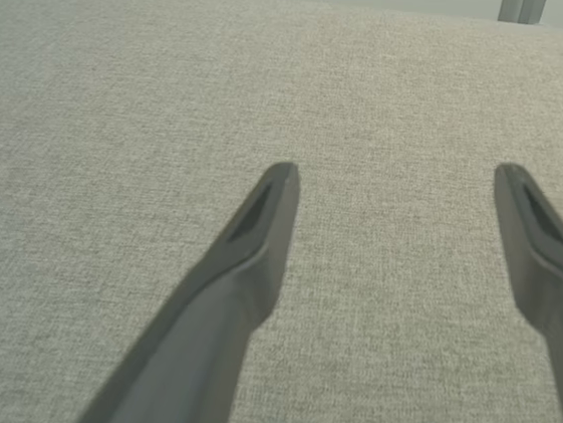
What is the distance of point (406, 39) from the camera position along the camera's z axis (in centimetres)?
32.5

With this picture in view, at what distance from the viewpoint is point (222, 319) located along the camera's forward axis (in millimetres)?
79

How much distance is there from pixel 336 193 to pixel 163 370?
0.505ft

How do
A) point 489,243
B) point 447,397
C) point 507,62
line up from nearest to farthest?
point 447,397
point 489,243
point 507,62

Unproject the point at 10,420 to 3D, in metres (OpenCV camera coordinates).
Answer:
(-0.077, 0.060, 0.166)

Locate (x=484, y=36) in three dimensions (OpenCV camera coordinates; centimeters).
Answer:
(14.8, -12.7, 33.1)

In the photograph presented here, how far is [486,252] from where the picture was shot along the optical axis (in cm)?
19.1

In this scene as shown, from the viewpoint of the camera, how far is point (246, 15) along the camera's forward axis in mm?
350

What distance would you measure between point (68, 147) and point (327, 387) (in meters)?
0.16

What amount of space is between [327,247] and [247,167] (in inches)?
2.30

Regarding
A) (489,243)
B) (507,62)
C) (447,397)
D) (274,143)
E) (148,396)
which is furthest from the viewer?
(507,62)

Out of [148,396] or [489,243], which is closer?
[148,396]

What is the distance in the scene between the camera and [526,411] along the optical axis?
5.99 inches

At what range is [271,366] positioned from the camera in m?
0.17

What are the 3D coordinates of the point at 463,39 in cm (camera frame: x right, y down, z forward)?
(12.9, -12.2, 32.7)

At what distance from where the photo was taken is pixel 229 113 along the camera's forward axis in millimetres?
261

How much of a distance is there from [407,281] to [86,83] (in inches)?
8.08

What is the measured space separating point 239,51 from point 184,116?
0.241 feet

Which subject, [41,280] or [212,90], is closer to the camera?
[41,280]

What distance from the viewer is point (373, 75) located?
28.5cm

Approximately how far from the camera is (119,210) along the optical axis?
217mm

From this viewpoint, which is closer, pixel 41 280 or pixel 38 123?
pixel 41 280

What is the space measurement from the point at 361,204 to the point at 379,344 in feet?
0.21
